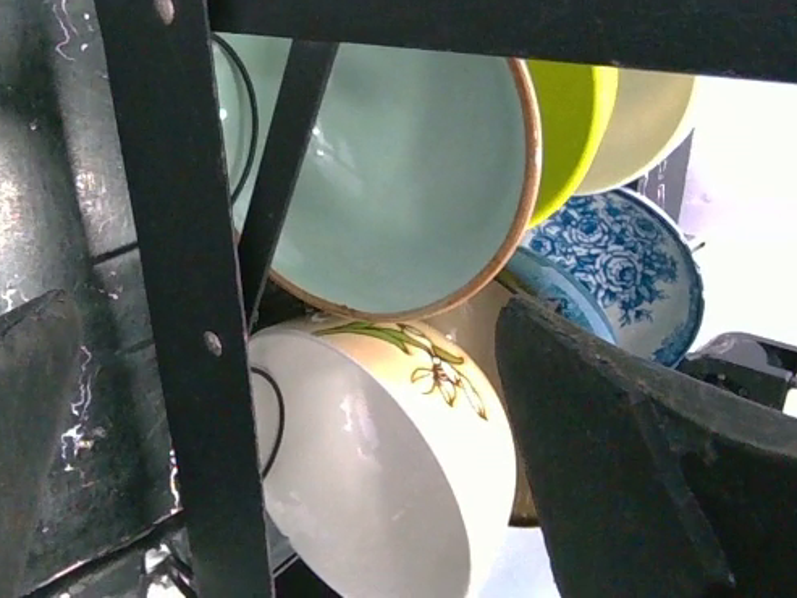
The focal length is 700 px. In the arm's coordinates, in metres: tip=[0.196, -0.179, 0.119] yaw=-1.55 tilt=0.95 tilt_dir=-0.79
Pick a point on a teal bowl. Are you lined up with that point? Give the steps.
Teal bowl: at (416, 189)
Going straight down, the gripper lands at: (50, 207)
Error right in the picture ≈ 0.077 m
Error up in the picture ≈ 0.007 m
Picture right, in the arm's axes = (cos(yaw), sin(yaw)) = (cos(-1.55), sin(-1.55)) = (0.021, -1.000)
Picture up, in the arm's axes = (-sin(yaw), cos(yaw)) = (1.000, 0.021)
Move = error right · picture right + error up · picture up = 0.077 · (0.021, -1.000) + 0.007 · (1.000, 0.021) = (0.009, -0.077) m
Goal = tip + move = (0.196, -0.179) + (0.009, -0.077) = (0.205, -0.256) m
Distance to move = √(0.009² + (-0.077)²) = 0.078 m
Lined up (within 0.02 m)? 0.078 ≥ 0.02, so no
